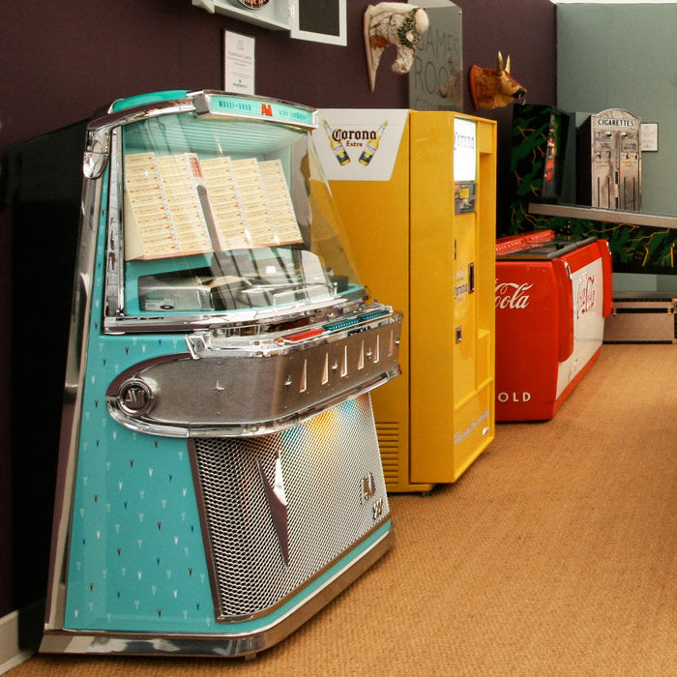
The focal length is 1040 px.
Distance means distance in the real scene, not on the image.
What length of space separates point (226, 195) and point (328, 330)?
1.47 ft

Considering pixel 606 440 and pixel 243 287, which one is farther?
pixel 606 440

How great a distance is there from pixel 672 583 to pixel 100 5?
93.8 inches

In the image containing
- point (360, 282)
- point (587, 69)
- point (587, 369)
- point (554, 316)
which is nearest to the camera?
point (360, 282)

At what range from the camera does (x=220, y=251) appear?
2.61 meters

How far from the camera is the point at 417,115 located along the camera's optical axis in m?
3.85

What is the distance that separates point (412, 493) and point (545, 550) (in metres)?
0.77

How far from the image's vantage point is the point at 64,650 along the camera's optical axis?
8.54ft

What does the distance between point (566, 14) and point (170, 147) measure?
727 cm

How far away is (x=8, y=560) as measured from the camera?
268 cm

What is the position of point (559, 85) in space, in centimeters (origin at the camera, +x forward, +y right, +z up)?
(914, 195, 223)

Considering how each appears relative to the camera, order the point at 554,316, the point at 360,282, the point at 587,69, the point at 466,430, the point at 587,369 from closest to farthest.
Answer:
the point at 360,282
the point at 466,430
the point at 554,316
the point at 587,369
the point at 587,69

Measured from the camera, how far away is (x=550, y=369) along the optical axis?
5.20 meters

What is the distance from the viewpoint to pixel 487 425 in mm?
4699

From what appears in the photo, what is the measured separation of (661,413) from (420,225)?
2226 millimetres

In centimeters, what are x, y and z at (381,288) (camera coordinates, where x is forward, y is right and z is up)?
(396, 16, 19)

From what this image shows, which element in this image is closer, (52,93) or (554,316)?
(52,93)

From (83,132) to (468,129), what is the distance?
6.61 ft

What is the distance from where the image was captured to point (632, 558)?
3336 millimetres

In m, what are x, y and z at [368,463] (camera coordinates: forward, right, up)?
(3.22, 0.09, -0.39)

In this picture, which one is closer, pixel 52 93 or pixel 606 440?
pixel 52 93

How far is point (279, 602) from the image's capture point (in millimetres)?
2650

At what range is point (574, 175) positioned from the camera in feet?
28.1
